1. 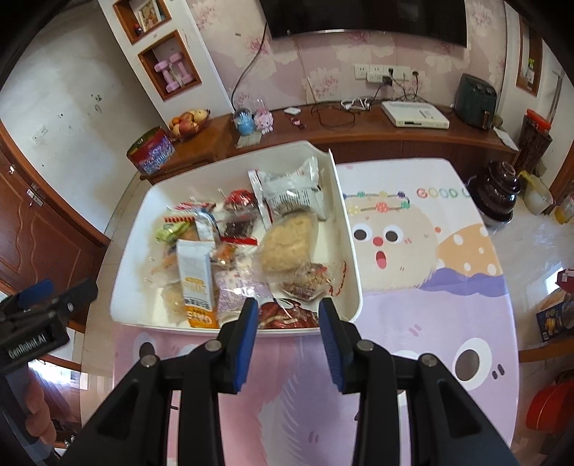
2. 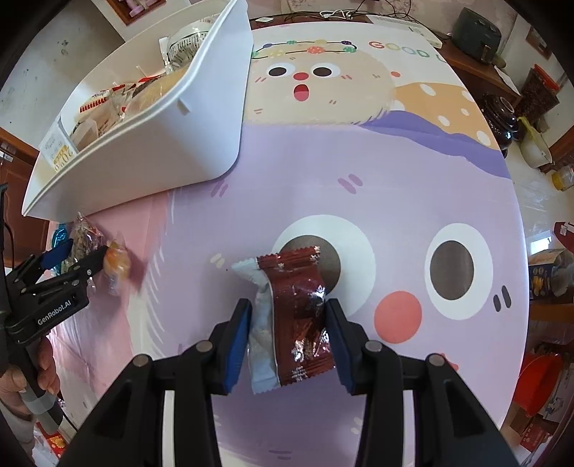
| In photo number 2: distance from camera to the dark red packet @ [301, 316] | 106 mm |
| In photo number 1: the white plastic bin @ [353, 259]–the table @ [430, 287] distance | 137 mm |
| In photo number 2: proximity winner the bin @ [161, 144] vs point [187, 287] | the bin @ [161, 144] |
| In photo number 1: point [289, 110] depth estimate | 1086 mm |
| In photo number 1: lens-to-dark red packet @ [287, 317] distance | 213 mm |
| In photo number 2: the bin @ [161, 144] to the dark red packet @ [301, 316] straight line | 116 mm |
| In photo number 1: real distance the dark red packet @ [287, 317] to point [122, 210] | 2270 mm |
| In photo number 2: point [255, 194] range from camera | 146 mm |
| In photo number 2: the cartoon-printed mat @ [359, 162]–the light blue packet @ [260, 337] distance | 127 mm |
